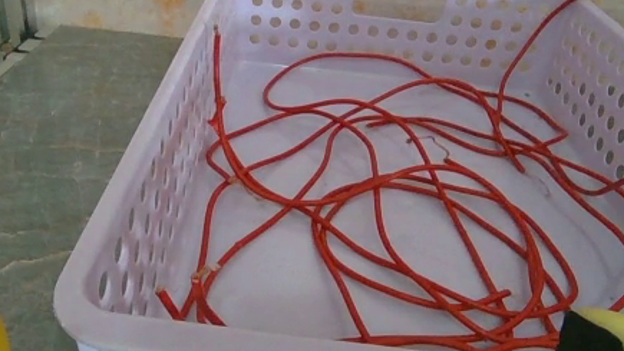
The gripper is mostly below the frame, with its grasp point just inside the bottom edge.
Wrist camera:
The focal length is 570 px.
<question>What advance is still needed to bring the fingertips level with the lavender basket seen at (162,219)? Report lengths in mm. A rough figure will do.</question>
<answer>117</answer>
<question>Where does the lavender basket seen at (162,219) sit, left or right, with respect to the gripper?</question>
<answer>left</answer>
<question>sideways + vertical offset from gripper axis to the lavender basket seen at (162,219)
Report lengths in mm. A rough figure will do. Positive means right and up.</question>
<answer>(-45, -56)</answer>
